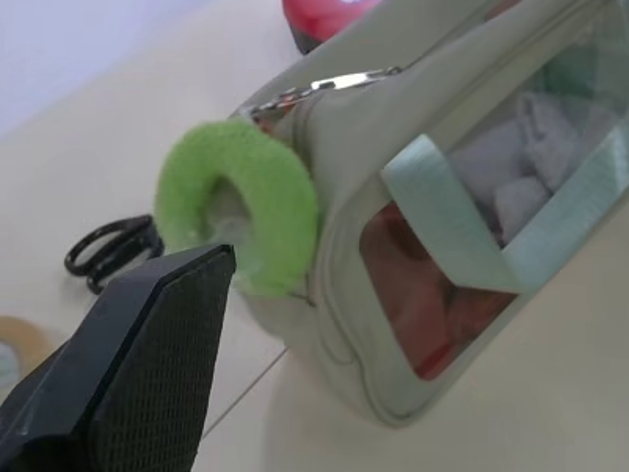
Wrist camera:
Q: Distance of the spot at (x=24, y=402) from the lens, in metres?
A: Looks like 0.065 m.
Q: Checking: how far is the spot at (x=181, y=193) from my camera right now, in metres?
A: It's about 0.231 m away.
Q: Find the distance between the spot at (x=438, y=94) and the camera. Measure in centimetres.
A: Roughly 22.3 cm.
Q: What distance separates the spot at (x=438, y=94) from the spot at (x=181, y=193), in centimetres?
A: Around 10.1 cm.
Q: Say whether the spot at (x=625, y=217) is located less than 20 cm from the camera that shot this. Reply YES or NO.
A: NO
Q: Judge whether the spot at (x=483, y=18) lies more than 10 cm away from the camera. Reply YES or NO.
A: YES
